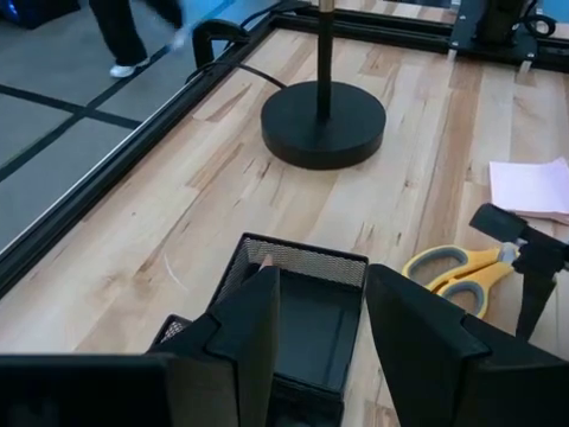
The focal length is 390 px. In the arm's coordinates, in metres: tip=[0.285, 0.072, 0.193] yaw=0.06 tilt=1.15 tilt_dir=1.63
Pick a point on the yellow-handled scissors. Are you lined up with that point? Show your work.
Yellow-handled scissors: pixel (454, 272)
Spot straight below the gripper: below the picture
Gap right in the picture: about 0.133 m
Gap up in the picture: about 0.141 m
Picture right, in the arm's axes = (cos(yaw), sin(yaw)) = (cos(0.06), sin(0.06)) = (0.998, 0.060)
Picture up, in the arm's axes = (-sin(yaw), cos(yaw)) = (-0.060, 0.998)
Move = gap right * picture right + gap up * picture up = 0.133 * (0.998, 0.060) + 0.141 * (-0.060, 0.998) = (0.124, 0.149) m
New position = tip + move = (0.285, 0.072) + (0.124, 0.149) = (0.409, 0.221) m
Distance to move = sqrt(0.124^2 + 0.149^2) = 0.194 m
Lined up (within 0.02 m)? 0.194 >= 0.02, so no
